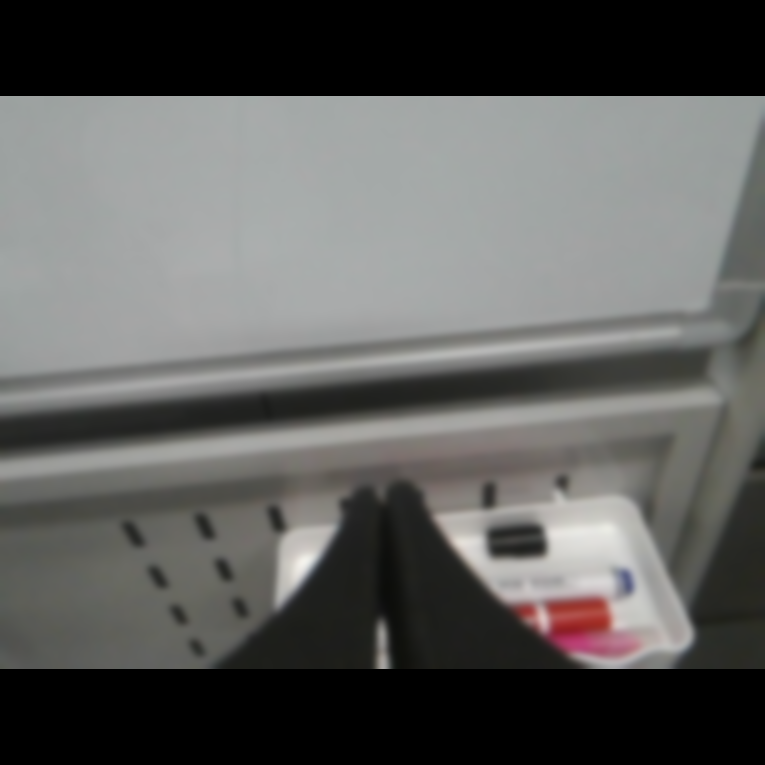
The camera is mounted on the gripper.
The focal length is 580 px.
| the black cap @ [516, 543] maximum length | 32 mm |
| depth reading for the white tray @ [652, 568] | 302 mm |
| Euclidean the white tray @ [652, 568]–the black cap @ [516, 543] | 69 mm |
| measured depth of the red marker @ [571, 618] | 291 mm |
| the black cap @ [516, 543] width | 19 mm |
